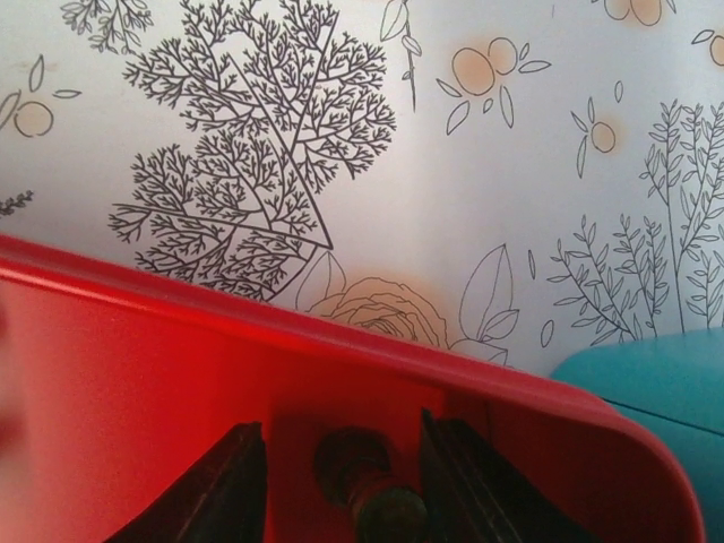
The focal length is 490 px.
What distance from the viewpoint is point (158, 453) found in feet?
0.322

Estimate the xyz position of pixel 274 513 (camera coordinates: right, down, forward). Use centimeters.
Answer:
(-1.9, 5.3, 10.5)

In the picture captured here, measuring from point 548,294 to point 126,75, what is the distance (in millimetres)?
115

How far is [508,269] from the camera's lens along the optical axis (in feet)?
0.417

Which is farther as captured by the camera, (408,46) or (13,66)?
(408,46)

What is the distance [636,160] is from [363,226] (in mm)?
83

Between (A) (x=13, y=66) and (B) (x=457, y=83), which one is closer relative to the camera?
(A) (x=13, y=66)

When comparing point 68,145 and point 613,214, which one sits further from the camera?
point 613,214

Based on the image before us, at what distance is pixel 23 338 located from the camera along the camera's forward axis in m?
0.091

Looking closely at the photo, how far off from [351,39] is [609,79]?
0.075 m

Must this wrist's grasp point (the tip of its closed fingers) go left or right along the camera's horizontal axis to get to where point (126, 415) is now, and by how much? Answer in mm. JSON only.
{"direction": "left", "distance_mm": 46}

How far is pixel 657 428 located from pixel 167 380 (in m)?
0.098

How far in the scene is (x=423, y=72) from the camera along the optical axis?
0.401 feet

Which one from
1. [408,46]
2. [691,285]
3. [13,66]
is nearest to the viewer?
[13,66]

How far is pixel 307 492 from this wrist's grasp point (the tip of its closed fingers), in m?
0.022

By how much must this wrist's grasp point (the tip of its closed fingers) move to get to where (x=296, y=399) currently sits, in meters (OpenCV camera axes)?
(-0.013, -0.006, 0.011)

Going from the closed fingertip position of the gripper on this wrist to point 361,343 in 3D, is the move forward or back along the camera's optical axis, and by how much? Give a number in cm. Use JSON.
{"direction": "back", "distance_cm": 3.9}

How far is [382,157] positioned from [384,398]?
5.7cm

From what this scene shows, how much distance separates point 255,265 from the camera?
0.109 metres

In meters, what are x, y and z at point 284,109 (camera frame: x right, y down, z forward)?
(-0.018, -0.038, 0.112)

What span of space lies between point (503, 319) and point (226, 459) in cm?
8.0

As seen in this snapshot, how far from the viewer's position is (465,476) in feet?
0.235

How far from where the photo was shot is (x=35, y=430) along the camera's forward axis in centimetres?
9.2

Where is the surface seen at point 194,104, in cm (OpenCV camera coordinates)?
(-3.7, -3.7, 10.6)

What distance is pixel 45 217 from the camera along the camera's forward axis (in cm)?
9.7

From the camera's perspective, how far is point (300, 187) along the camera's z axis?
4.43 inches

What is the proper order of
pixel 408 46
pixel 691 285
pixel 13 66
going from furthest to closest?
1. pixel 691 285
2. pixel 408 46
3. pixel 13 66
